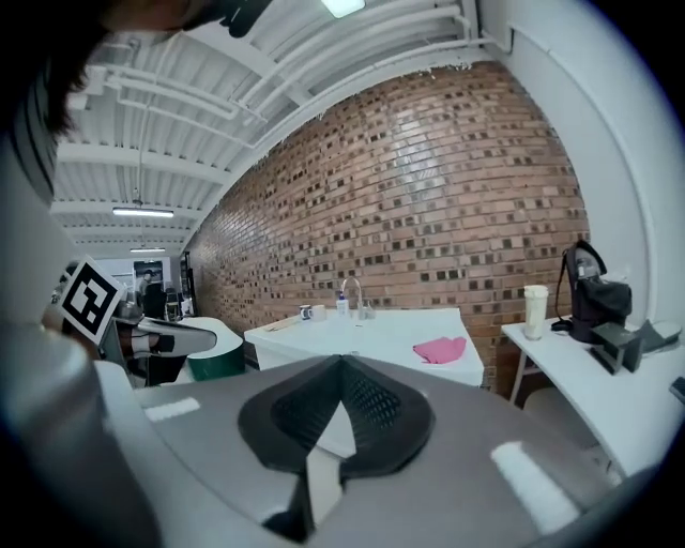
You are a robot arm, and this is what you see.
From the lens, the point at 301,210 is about 118 centimeters away.
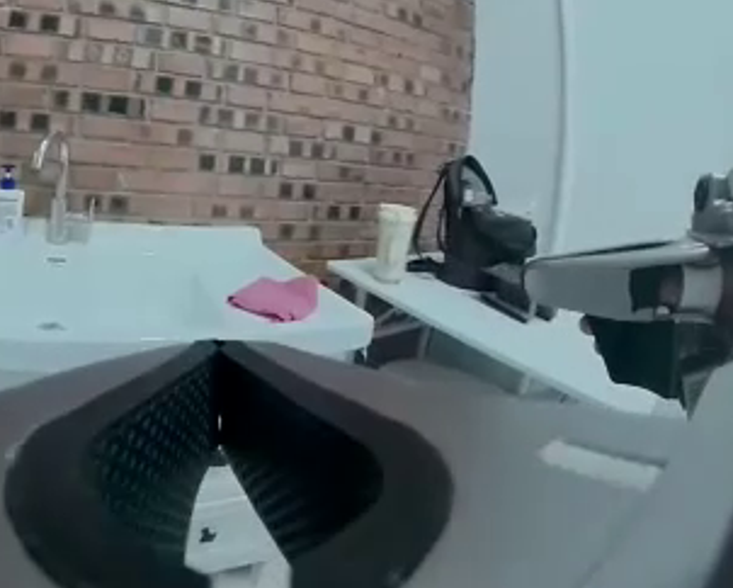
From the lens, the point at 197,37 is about 68 centimeters away.
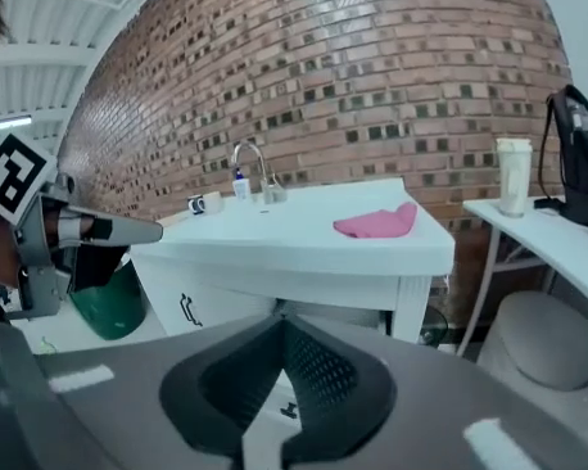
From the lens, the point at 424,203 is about 65 centimeters away.
